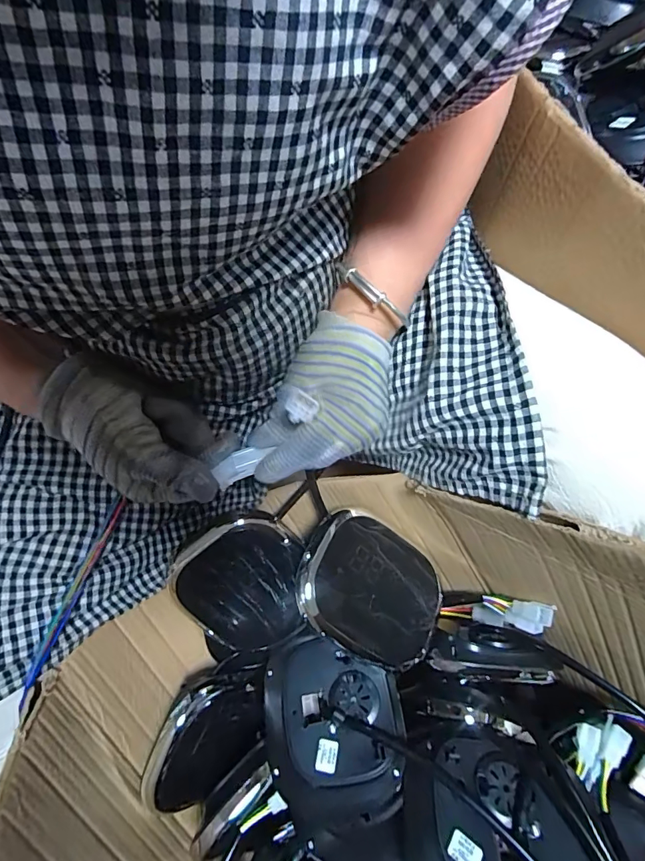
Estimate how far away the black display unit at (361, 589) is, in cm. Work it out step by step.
Edges: (306, 548), (433, 632)
Real size ≈ 13.9 cm
Size in pixels = sqrt((433 - 306)^2 + (632 - 548)^2) = 152 px
Focal length ≈ 450 px
Distance from the camera = focal length * real size / size in pixels = 450 * 13.9 / 152 = 41.2 cm
